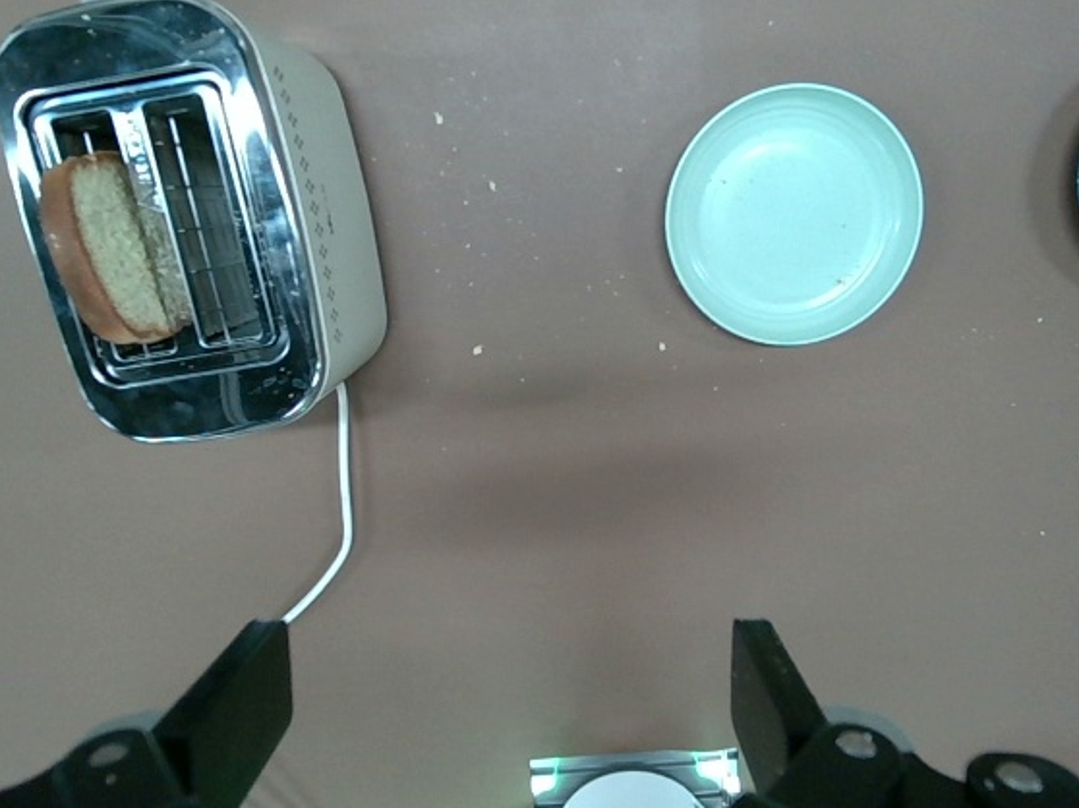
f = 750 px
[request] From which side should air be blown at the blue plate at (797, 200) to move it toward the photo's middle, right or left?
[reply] right
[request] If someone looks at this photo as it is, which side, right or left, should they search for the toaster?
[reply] left
